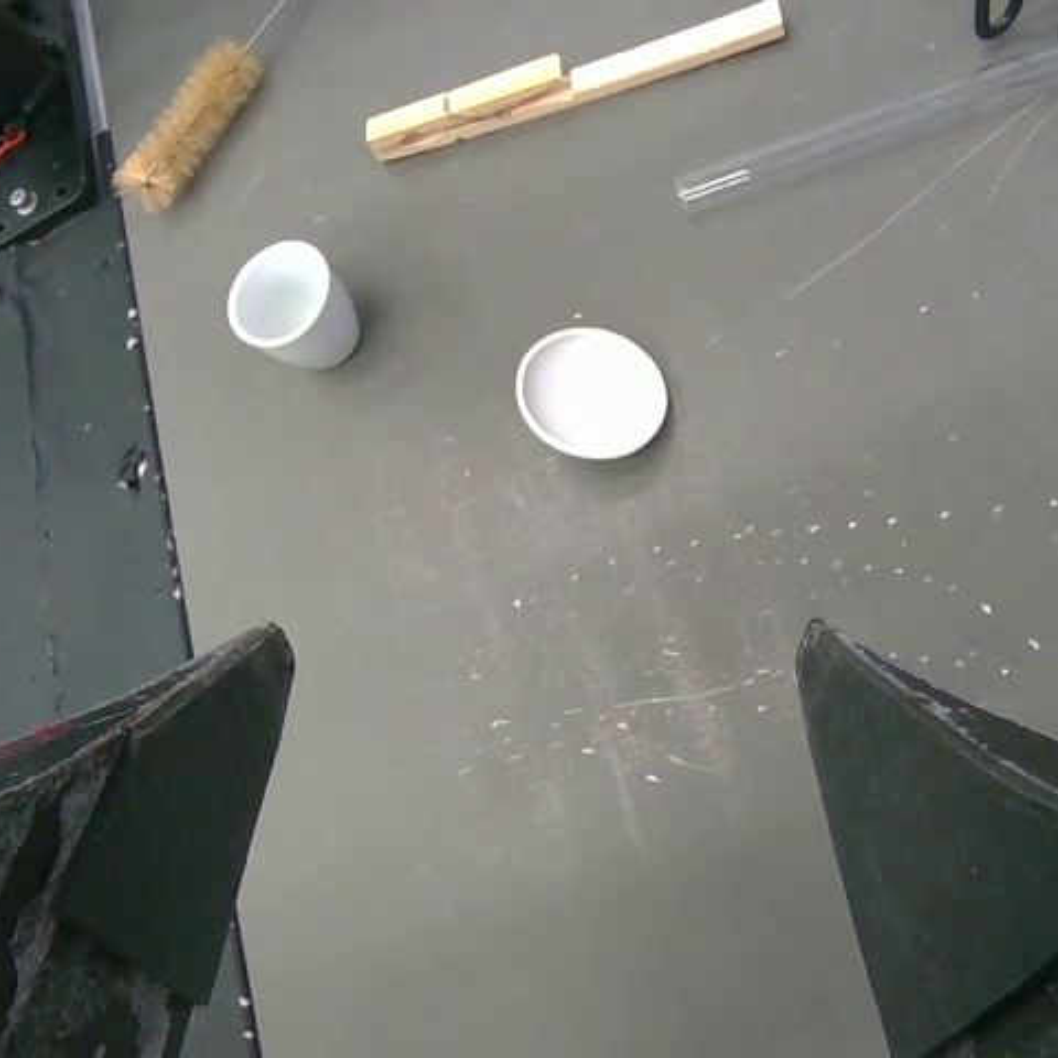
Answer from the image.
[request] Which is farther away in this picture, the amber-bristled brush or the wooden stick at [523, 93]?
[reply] The amber-bristled brush
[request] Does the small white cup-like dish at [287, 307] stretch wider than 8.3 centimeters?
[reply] No
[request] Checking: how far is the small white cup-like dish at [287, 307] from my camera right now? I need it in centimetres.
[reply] Approximately 34.3 centimeters
